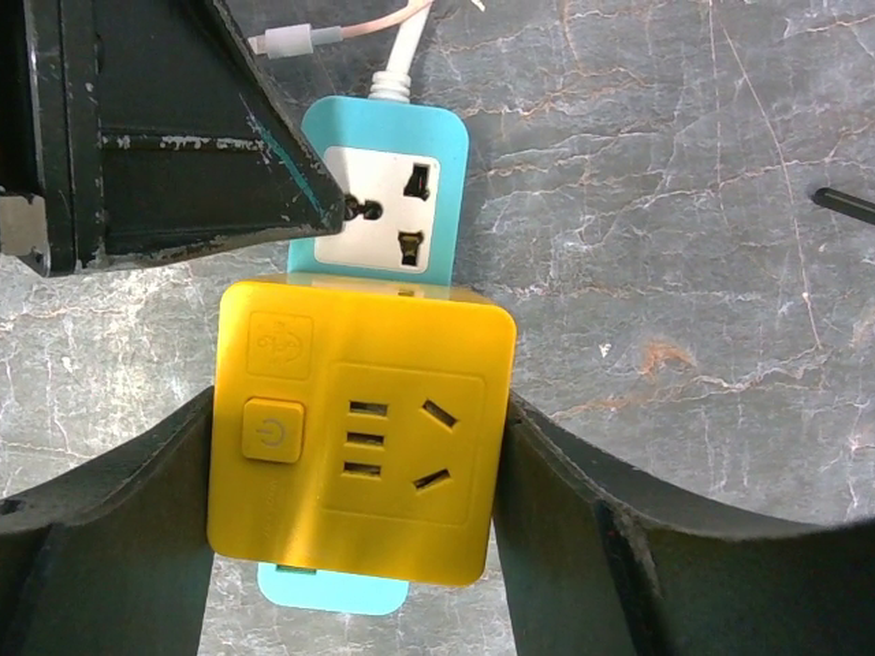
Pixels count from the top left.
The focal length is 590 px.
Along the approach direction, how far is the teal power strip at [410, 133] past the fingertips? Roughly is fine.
Around 3 inches forward.
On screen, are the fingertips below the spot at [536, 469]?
Nope.
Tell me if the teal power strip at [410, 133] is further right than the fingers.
Yep
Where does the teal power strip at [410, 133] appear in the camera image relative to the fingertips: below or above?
In the camera image, the teal power strip at [410, 133] is above the fingertips.
